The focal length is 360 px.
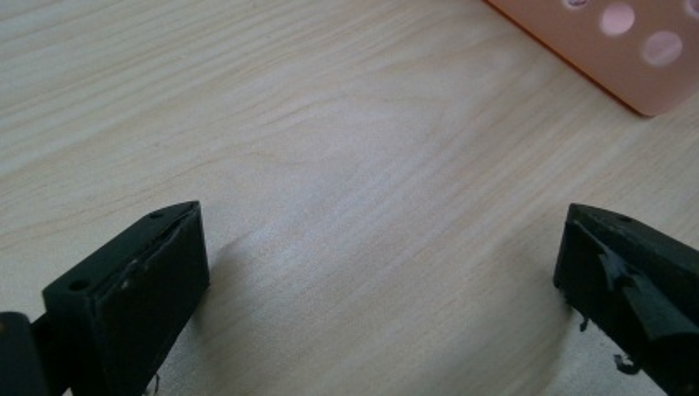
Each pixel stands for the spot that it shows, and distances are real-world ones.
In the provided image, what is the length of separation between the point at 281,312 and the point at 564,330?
0.254ft

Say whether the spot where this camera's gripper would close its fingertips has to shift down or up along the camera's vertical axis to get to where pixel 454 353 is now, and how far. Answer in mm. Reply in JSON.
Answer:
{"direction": "down", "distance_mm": 34}

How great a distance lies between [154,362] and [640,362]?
90mm

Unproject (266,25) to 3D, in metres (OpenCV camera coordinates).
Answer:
(-0.034, -0.070, 0.145)

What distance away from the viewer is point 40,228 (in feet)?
0.35

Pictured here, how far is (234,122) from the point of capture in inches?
4.88

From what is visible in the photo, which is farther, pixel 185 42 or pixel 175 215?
pixel 185 42

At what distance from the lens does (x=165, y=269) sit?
0.229ft

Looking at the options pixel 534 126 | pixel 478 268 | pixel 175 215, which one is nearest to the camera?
pixel 175 215

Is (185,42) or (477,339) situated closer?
(477,339)

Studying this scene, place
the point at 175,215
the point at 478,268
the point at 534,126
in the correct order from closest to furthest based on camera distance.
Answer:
the point at 175,215
the point at 478,268
the point at 534,126

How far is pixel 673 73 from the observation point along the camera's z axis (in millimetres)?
110

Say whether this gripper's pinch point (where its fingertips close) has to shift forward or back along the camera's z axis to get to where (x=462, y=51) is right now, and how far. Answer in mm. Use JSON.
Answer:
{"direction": "forward", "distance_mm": 26}

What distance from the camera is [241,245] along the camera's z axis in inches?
4.16

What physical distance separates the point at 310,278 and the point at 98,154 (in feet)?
0.27

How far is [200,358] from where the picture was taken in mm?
93

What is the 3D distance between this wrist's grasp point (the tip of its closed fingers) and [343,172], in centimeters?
2.0

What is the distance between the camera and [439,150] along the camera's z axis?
0.12 m

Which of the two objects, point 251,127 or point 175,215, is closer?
point 175,215

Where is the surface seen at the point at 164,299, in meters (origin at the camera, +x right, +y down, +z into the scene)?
(-0.036, 0.020, 0.069)

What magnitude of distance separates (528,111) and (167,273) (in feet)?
0.41

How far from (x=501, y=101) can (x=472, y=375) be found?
9.2 centimetres

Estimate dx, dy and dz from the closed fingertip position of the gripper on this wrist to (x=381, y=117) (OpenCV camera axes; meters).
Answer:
(0.002, -0.036, 0.012)

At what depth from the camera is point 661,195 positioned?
0.12m

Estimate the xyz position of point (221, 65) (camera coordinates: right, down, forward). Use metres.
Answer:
(-0.049, -0.051, 0.135)

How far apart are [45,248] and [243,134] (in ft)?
0.22

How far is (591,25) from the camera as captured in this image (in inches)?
4.78
